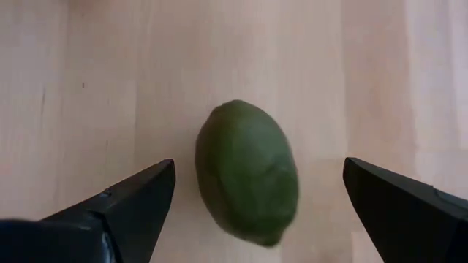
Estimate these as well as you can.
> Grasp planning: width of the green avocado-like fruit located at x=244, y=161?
2.0 inches
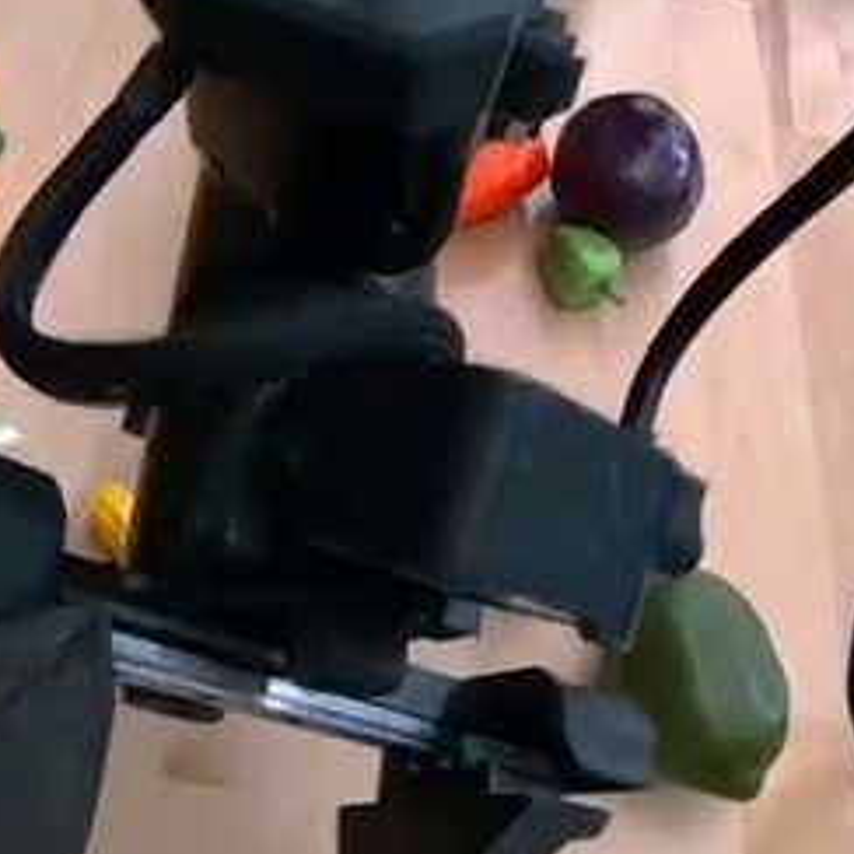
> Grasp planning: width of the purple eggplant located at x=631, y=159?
2.6 inches
